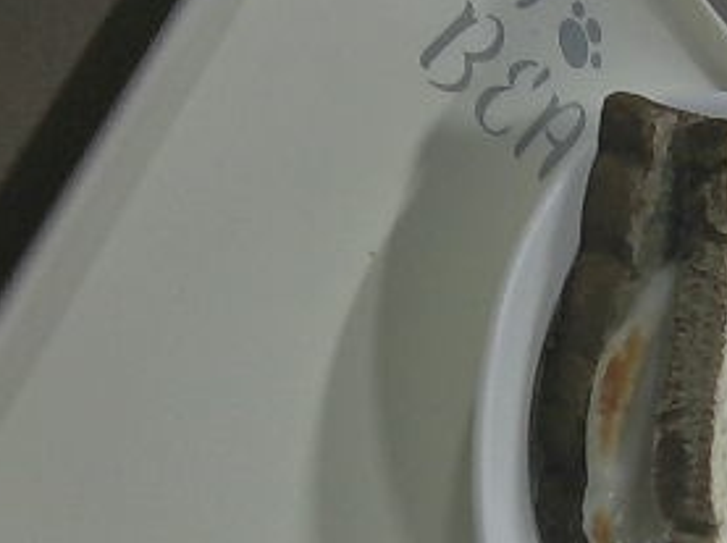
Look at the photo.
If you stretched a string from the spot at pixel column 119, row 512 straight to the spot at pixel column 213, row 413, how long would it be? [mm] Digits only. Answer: 28
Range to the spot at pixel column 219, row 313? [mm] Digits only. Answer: 271
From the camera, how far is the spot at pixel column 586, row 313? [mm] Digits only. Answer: 303
